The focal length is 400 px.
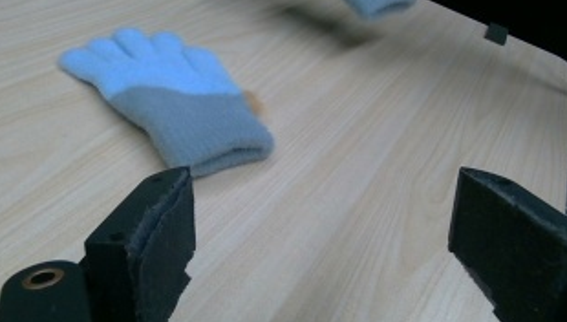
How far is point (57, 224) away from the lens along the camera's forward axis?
0.16 metres

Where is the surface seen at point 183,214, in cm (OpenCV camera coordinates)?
(-2.3, 1.2, 9.1)

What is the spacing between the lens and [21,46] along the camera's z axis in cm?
23.9

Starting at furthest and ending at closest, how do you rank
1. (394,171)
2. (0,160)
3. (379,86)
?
1. (379,86)
2. (394,171)
3. (0,160)

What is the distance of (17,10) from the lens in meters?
0.27

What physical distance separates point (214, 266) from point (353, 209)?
7.6 cm

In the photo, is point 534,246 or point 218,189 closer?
point 534,246

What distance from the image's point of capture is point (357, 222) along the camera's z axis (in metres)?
0.19

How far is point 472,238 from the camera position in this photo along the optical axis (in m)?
0.09

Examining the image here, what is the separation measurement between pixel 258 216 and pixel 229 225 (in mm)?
15

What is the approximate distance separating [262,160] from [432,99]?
0.15 m

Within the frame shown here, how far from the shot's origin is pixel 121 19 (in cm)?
28.4

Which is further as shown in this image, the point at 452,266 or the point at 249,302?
the point at 452,266

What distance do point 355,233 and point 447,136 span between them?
11.6 cm

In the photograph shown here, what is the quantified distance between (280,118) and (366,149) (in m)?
0.06

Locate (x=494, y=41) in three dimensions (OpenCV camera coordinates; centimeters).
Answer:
(21.2, -12.0, 39.5)

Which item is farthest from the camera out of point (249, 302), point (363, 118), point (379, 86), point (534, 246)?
point (379, 86)

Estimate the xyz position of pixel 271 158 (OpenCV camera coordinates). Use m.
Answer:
(-0.006, -0.001, 0.214)

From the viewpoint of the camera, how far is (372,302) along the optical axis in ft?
0.54

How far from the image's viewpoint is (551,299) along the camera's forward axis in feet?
0.22

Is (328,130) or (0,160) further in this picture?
(328,130)

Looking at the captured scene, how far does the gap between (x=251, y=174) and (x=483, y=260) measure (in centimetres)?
13.2

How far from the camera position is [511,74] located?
1.149 feet
